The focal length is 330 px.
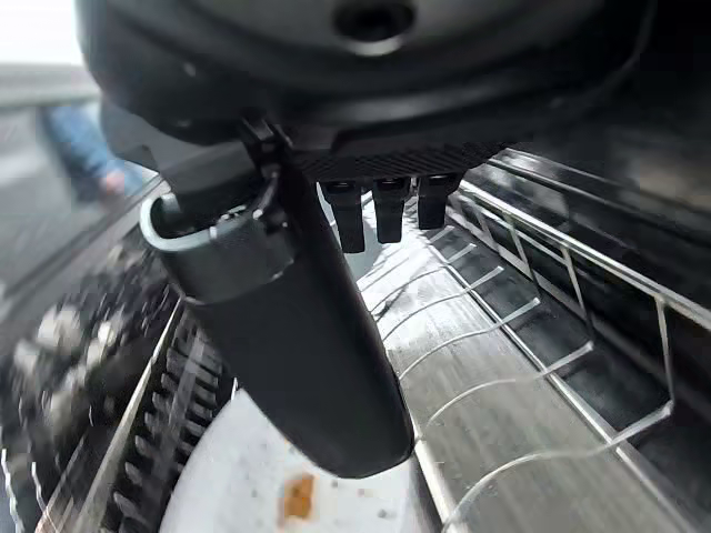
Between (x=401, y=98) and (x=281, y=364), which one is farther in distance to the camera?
(x=281, y=364)

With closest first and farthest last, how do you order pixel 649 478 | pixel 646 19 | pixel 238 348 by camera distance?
pixel 646 19 → pixel 238 348 → pixel 649 478

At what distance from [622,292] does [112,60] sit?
23.5cm

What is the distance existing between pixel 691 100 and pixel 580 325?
146mm

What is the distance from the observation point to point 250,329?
6.4cm

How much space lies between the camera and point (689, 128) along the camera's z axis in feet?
0.394

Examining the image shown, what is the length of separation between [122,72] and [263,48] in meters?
0.019

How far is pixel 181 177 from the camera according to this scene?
0.176 feet

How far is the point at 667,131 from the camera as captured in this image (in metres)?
0.129

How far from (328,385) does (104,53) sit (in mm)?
68

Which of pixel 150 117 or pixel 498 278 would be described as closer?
pixel 150 117

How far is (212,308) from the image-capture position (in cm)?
6.1

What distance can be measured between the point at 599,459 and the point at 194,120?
0.234 meters

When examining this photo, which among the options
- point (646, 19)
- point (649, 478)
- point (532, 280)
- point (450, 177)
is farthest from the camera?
point (532, 280)

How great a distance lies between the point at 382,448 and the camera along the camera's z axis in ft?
0.297

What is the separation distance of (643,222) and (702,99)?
73 millimetres

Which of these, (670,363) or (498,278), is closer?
(670,363)

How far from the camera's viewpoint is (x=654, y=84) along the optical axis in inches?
4.81

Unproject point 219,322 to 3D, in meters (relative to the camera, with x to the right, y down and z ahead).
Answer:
(-0.025, 0.008, 0.063)

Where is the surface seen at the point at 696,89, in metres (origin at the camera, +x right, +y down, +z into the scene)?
(0.114, -0.063, 0.110)

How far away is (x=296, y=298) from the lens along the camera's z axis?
6.3 cm

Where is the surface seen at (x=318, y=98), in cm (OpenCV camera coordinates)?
(-0.5, -2.5, 4.6)

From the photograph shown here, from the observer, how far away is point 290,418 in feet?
0.260
